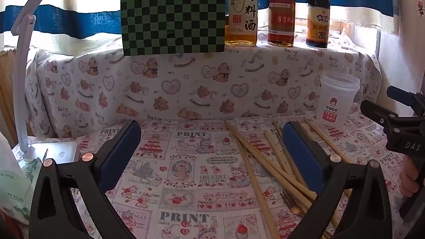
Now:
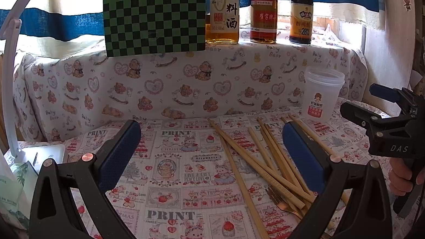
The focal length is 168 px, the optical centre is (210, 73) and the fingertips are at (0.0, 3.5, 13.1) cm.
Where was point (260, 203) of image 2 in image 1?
[274, 206]
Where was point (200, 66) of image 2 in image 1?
[218, 67]
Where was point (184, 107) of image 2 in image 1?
[200, 108]
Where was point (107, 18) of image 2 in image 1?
[125, 16]
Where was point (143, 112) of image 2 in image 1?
[159, 112]
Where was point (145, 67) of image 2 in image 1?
[163, 67]
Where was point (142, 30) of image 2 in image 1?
[161, 29]
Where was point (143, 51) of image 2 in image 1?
[162, 51]
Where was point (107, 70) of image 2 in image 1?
[123, 69]
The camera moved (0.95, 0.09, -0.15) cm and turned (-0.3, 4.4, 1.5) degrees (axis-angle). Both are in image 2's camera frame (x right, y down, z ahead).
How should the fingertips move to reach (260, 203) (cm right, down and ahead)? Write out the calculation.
In image 1: (274, 206)
Lens distortion: too large to triangulate
Estimated depth ≈ 14.6 cm
Right of the camera ≈ 5.9 cm
Down from the camera ≈ 15.3 cm
From the fingertips = (right, down, depth) - fingertips = (5.9, 15.3, 14.6) - (0.0, 3.5, 13.1) = (5.9, 11.8, 1.5) cm
Would the fingertips close on that exact spot? no
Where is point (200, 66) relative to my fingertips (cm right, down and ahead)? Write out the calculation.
In image 1: (218, 67)
Lens distortion: small
With the camera's turn undone = (218, 67) rotated by (0.3, -4.4, -1.5) degrees = (205, 66)
Disparity in x = 205 - 200 = 5 px, too small to triangulate
Estimated depth ≈ 30.9 cm
Right of the camera = (x - centre x) × depth / focal length = (200 - 210) × 30.9 / 168 = -1.8 cm
Down from the camera = (y - centre y) × depth / focal length = (66 - 73) × 30.9 / 168 = -1.3 cm
From the fingertips = (right, down, depth) - fingertips = (-1.8, -1.3, 30.9) - (0.0, 3.5, 13.1) = (-1.8, -4.8, 17.8) cm
Would the fingertips close on that exact spot? no
